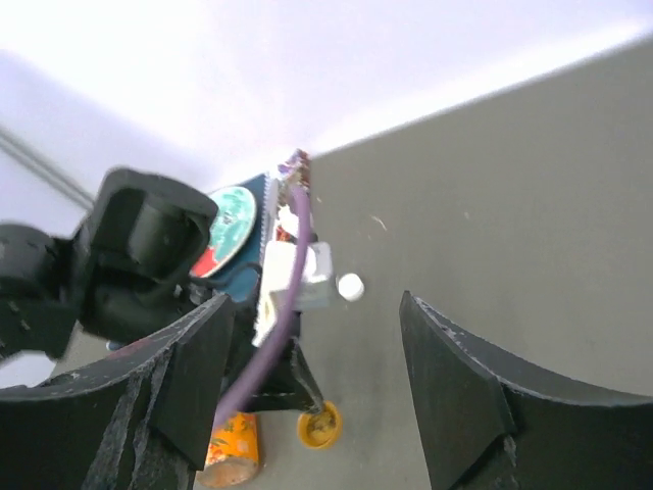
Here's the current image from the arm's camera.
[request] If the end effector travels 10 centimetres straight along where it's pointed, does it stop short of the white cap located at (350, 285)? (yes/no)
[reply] Yes.
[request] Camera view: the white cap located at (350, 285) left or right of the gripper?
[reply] Right.
